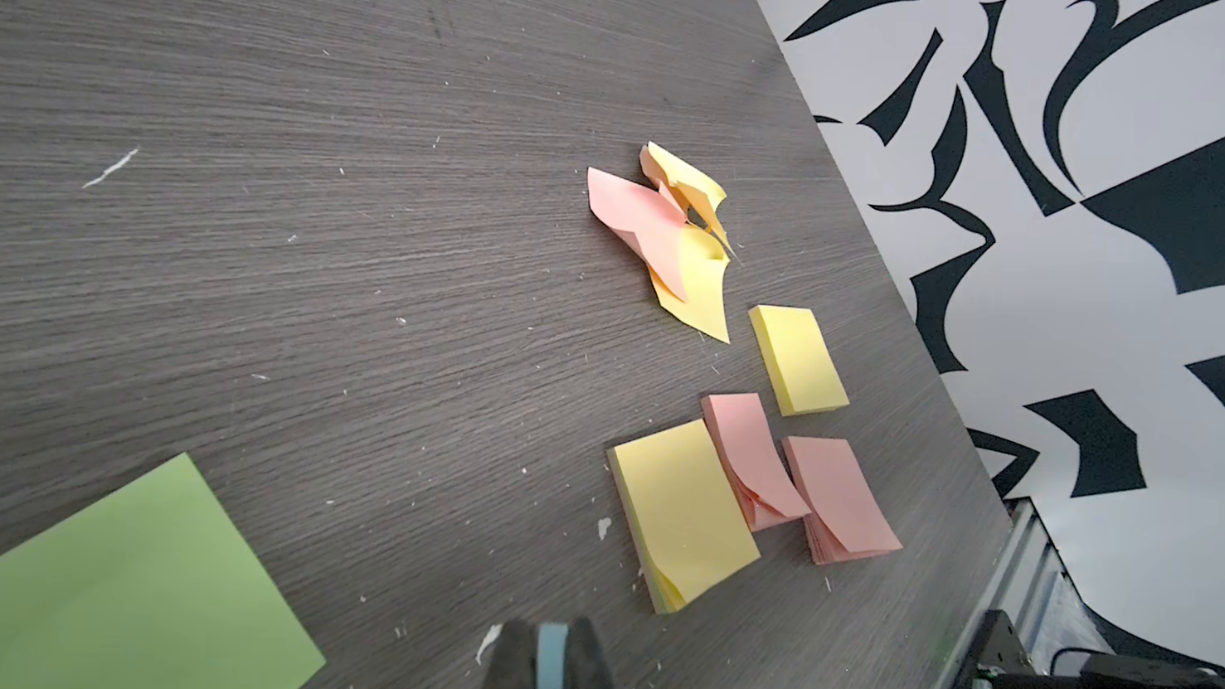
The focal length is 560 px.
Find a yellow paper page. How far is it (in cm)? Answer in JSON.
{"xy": [803, 375], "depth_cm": 40.7}
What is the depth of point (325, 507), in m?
0.197
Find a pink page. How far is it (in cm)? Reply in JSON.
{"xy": [736, 419], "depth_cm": 34.3}
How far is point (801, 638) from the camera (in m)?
0.319
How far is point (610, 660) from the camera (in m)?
0.242
